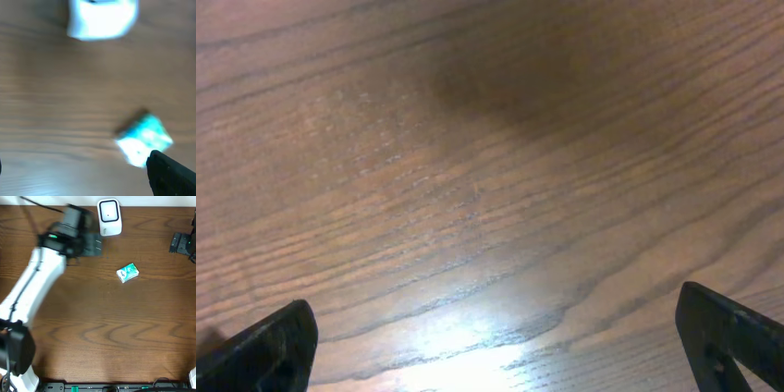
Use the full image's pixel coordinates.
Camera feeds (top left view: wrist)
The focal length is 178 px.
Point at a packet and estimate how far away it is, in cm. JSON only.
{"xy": [145, 140], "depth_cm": 29.4}
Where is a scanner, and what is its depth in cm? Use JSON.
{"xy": [101, 19], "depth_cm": 24.7}
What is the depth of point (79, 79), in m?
0.294
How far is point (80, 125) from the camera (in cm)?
28.6
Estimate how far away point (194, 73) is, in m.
0.352
